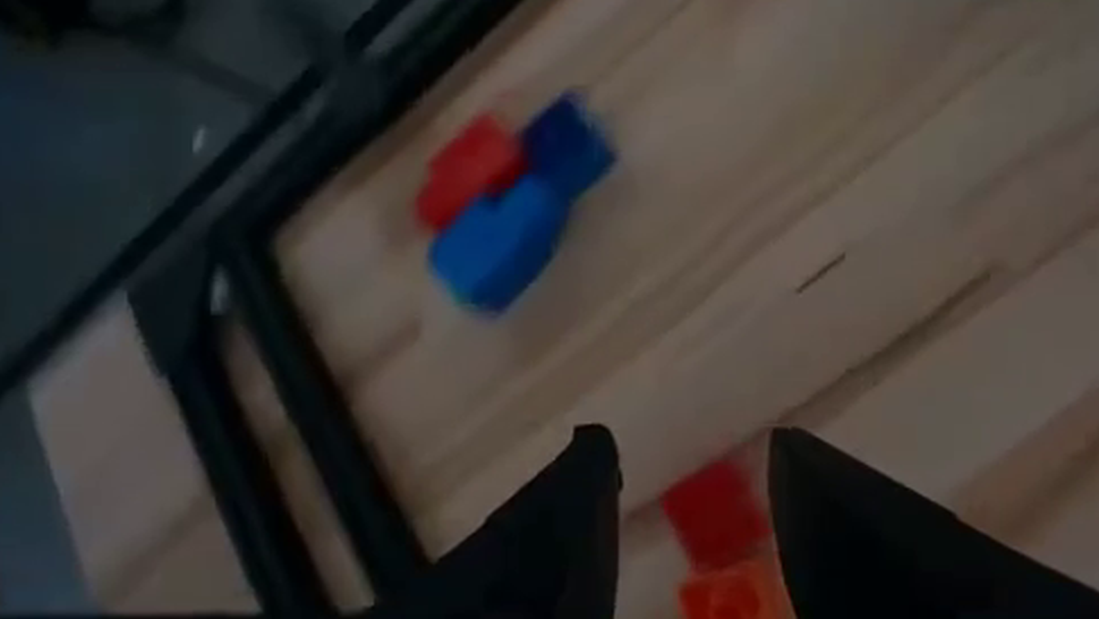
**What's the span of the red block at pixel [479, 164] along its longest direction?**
55 mm

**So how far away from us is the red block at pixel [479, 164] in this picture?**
311 mm

